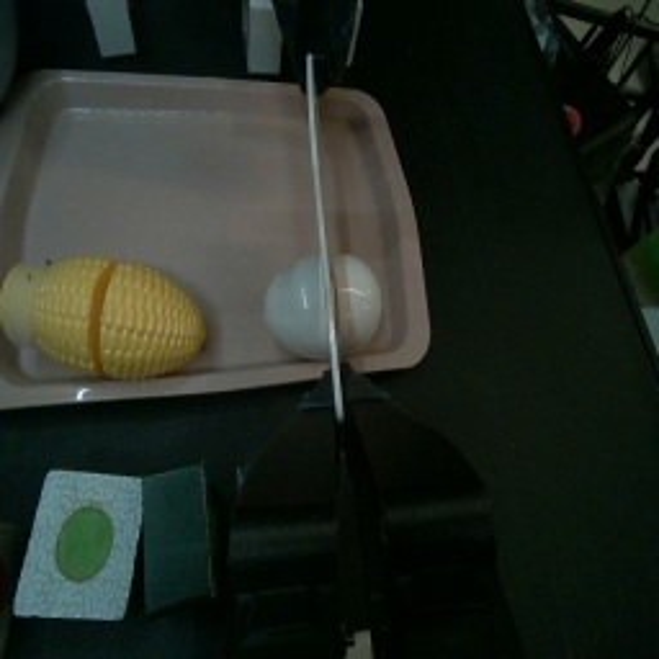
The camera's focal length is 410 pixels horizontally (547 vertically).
closer one (the shallow pink plastic tray, the yellow plastic corn cob): The yellow plastic corn cob
the green disc - width: 0.015 m
range to the green disc: 0.122 m
